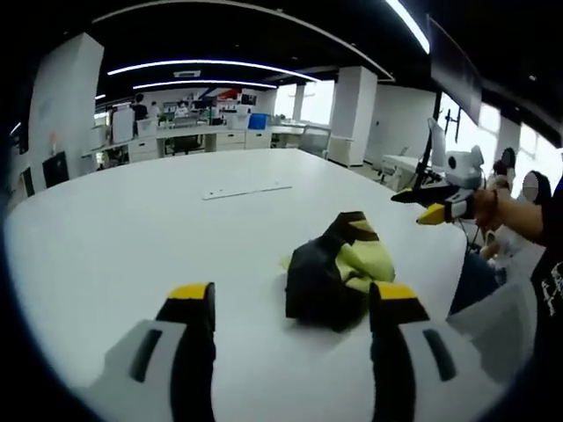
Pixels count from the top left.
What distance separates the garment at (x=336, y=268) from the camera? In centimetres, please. It's about 22.2 centimetres away.
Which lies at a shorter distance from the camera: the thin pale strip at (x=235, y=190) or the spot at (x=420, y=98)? I'd say the thin pale strip at (x=235, y=190).
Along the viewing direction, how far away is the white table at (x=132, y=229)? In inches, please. Depth: 12.2 inches.
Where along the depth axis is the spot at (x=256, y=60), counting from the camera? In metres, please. Its depth is about 4.184 metres.
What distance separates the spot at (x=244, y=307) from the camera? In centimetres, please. I'd estimate 22.2 centimetres.
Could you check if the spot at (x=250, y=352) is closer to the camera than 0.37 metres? yes
